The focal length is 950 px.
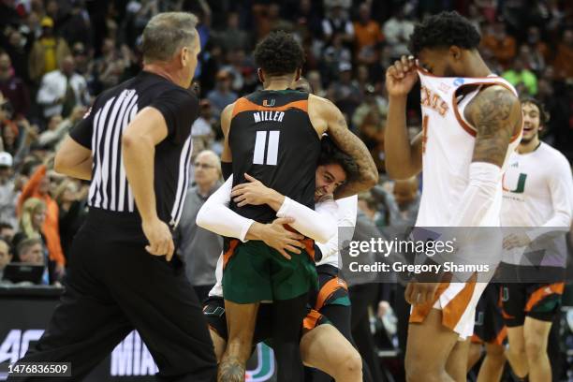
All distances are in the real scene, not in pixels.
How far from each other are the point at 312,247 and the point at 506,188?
11.3ft

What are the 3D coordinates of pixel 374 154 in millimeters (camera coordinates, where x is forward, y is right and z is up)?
(17109, 1578, 667)

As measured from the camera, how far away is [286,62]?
552 centimetres

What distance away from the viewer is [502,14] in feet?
74.4

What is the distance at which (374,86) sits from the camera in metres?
19.2

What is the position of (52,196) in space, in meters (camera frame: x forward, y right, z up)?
(12.26, -3.02, -0.07)

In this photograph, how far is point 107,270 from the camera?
4797 millimetres

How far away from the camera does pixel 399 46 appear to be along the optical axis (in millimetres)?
20844

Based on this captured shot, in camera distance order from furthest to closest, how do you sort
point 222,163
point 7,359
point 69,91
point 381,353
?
point 69,91 > point 381,353 > point 7,359 > point 222,163

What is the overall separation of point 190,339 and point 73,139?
1261 millimetres

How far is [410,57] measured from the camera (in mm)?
5656

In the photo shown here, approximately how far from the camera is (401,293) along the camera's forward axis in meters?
8.38

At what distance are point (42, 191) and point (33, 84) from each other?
6122 millimetres

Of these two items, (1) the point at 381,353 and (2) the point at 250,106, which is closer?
(2) the point at 250,106

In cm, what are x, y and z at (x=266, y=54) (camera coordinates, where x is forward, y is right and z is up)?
(550, -12, 79)

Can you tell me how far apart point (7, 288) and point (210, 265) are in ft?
6.56

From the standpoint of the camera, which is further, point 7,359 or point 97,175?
point 7,359

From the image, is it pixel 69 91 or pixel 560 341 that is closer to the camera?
pixel 560 341

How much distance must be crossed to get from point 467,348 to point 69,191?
7445 millimetres

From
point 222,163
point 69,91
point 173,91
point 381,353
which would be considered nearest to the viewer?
point 173,91

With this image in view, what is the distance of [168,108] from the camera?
4773 millimetres

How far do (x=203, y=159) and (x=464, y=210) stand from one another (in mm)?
5080

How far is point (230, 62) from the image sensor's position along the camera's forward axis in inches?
749
